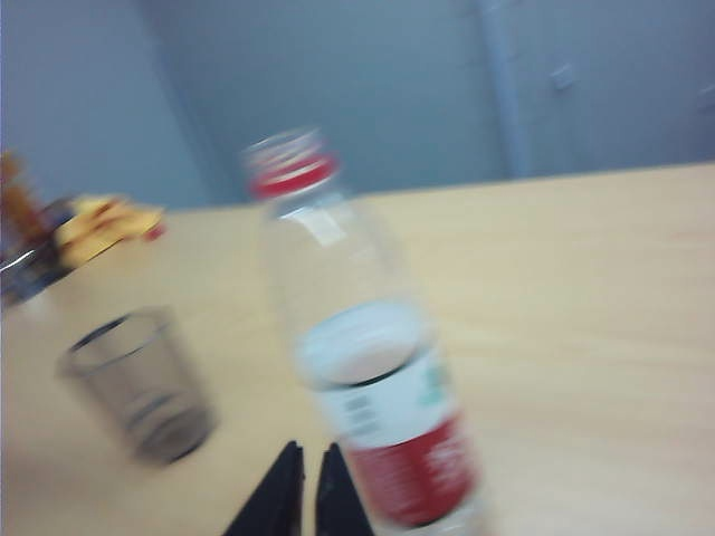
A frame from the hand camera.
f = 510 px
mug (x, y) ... (139, 385)
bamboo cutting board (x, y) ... not visible
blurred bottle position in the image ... (369, 369)
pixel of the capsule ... not in view
